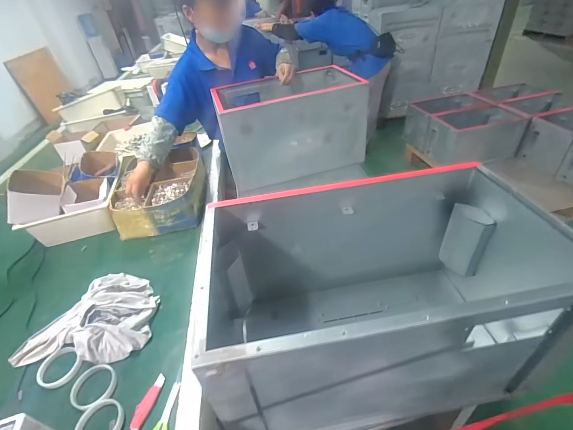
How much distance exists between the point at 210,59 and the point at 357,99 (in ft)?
1.91

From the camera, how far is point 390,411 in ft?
1.77

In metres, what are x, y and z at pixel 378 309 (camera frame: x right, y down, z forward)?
(0.212, 0.217, 0.695)

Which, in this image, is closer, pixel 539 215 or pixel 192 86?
pixel 539 215

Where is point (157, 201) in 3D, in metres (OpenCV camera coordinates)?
(-0.414, -0.044, 0.967)

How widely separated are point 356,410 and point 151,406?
38.8 centimetres

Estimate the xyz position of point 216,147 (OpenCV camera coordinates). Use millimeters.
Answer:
(-338, -326, 1456)

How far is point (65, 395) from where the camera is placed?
613 mm

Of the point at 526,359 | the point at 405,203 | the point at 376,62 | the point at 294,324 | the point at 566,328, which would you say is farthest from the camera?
the point at 376,62

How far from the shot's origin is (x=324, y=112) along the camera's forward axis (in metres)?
1.06

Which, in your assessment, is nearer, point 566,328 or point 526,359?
point 566,328

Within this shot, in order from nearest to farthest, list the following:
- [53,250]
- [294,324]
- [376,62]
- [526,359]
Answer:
[526,359]
[294,324]
[53,250]
[376,62]

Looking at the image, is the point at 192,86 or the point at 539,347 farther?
the point at 192,86

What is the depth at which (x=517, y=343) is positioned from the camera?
459 millimetres

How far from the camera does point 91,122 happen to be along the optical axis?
5.724 ft

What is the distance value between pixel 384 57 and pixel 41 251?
2.29m

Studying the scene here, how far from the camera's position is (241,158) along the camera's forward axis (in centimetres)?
107.5

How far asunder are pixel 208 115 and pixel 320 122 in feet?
1.67

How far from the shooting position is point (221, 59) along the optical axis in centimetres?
118.0

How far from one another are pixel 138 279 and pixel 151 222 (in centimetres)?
19.8

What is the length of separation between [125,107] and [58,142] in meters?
0.45

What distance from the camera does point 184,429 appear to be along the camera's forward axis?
540mm

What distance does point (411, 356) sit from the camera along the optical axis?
0.44 metres
